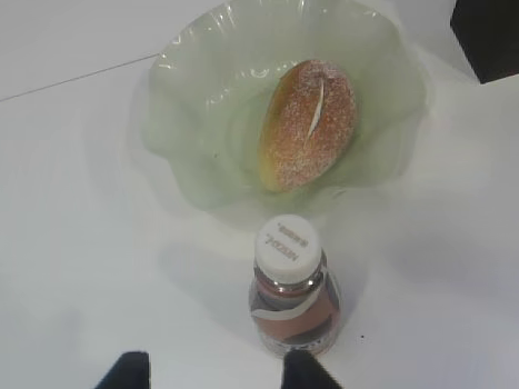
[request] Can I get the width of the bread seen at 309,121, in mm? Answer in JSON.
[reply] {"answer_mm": 66}
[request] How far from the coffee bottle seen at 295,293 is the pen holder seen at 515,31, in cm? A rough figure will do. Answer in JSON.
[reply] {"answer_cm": 29}
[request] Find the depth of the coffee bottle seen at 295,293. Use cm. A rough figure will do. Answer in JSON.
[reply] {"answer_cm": 28}
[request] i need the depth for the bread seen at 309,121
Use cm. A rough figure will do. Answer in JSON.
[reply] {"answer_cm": 40}
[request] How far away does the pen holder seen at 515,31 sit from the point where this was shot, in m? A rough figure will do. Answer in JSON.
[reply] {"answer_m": 0.41}
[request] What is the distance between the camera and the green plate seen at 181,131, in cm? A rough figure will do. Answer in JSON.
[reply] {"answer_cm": 46}
